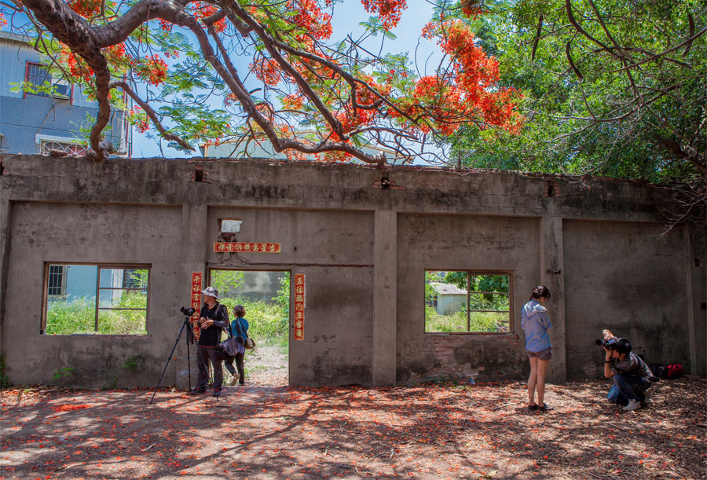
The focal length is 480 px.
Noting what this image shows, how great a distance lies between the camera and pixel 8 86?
1424cm

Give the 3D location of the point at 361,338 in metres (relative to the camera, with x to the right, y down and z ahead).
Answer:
(0.14, 1.64, 7.93)

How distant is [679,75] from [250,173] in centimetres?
695

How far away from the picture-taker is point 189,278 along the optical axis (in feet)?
24.8

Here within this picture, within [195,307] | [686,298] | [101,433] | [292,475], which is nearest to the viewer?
[292,475]

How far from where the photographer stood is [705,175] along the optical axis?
27.2 feet

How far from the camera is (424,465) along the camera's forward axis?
4.43 m

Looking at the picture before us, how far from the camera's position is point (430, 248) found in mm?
8250

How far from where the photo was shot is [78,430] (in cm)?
523

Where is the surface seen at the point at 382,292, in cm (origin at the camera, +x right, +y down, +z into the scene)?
(47, 87, 788)

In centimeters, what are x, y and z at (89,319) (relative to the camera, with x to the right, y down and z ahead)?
(-582, 175, 1056)

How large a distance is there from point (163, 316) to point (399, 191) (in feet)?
14.3

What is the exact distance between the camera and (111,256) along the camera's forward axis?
25.0 ft

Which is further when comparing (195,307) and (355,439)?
(195,307)

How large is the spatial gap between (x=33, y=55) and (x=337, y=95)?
1140 cm

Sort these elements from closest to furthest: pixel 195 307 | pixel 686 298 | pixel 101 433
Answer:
pixel 101 433 < pixel 195 307 < pixel 686 298

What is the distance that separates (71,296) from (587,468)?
43.6 feet

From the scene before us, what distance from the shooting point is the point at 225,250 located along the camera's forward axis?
779 centimetres

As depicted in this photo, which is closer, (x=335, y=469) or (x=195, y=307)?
(x=335, y=469)

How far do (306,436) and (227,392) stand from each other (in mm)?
2601

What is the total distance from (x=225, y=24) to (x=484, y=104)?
14.8ft

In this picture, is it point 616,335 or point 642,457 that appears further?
point 616,335

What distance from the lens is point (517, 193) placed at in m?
8.41
